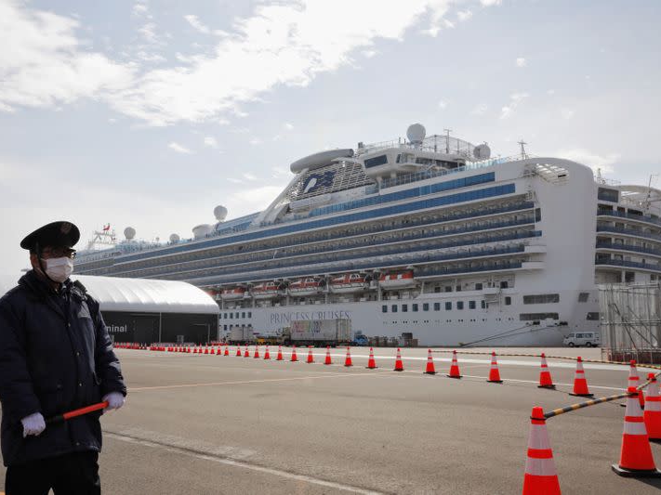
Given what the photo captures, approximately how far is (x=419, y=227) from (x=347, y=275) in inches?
396

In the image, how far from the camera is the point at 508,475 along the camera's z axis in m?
6.18

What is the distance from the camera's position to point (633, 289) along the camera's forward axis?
82.9 feet

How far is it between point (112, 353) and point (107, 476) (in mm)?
2580

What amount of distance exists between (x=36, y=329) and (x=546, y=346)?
161 ft

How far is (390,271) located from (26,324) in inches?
2357

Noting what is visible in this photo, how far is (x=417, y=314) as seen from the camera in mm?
57343

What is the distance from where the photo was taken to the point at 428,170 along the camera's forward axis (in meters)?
64.7

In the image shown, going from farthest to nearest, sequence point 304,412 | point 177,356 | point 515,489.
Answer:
1. point 177,356
2. point 304,412
3. point 515,489

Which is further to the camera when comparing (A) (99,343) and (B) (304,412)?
(B) (304,412)

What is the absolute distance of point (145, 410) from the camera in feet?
35.2

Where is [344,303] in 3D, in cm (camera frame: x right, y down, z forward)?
(147, 590, 6615)

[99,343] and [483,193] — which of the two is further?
[483,193]

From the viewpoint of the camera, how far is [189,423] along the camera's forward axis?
9274 mm

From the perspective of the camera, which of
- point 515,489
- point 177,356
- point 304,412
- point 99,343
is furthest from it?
point 177,356

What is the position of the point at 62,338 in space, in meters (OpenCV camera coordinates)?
(-1.59, 0.54, 3.70)

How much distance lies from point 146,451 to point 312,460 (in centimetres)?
202

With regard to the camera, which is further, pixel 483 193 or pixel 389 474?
pixel 483 193

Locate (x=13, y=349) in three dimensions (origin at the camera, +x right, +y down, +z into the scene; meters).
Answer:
(-1.79, 0.58, 3.50)

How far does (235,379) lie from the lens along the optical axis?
17300mm

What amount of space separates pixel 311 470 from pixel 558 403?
689cm

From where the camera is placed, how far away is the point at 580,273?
4922 cm

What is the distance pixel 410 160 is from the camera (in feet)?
217
